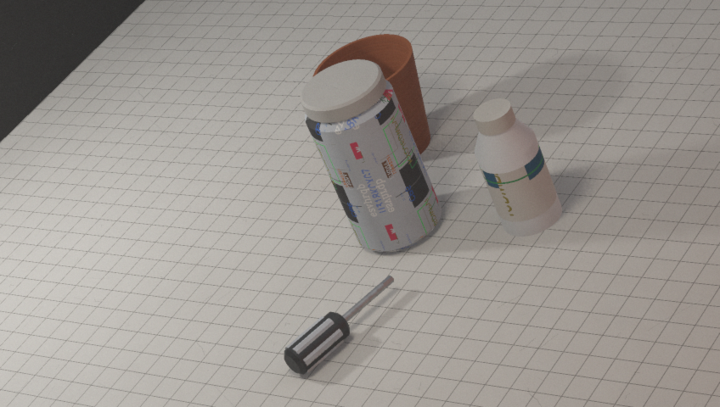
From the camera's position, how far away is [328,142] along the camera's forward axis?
1.61 metres

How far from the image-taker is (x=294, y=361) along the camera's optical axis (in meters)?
1.56

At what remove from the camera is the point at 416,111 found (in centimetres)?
174.9

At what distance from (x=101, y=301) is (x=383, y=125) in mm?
318

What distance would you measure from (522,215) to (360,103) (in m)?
0.15

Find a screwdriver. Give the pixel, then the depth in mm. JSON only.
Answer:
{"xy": [325, 335], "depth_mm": 1573}

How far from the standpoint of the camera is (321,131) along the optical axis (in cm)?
160.4

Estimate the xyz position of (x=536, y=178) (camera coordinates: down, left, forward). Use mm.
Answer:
(-19, -136, 1596)

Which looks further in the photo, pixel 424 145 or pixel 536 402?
pixel 424 145

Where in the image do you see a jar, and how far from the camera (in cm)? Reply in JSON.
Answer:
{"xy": [370, 155], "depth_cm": 160.8}

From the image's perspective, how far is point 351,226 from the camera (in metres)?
1.67

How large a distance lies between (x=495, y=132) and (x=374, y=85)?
0.10m

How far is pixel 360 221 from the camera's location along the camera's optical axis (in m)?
1.65

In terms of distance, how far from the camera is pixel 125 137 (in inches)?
77.86

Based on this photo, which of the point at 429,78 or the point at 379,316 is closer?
the point at 379,316

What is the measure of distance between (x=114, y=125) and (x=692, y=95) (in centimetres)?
59.6

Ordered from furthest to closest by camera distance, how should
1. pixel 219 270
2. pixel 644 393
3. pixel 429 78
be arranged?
pixel 429 78
pixel 219 270
pixel 644 393

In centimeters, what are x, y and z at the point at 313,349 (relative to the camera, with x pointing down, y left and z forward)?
(11.1, 3.5, 156.7)

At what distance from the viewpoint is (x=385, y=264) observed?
1657 mm
